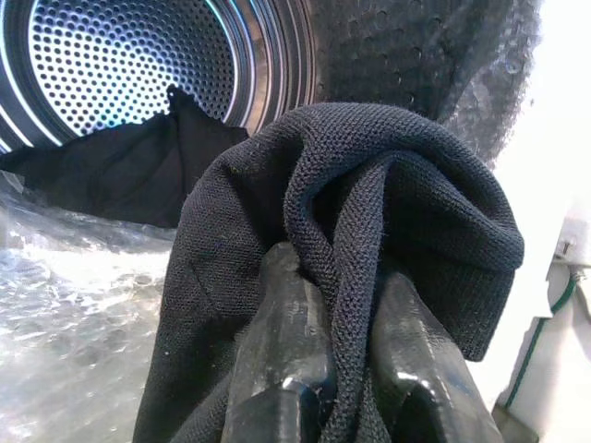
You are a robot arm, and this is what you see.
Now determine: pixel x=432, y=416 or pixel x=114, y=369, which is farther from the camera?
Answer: pixel x=114, y=369
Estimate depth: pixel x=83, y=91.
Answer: 57.0 cm
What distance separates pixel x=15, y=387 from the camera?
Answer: 12.0 cm
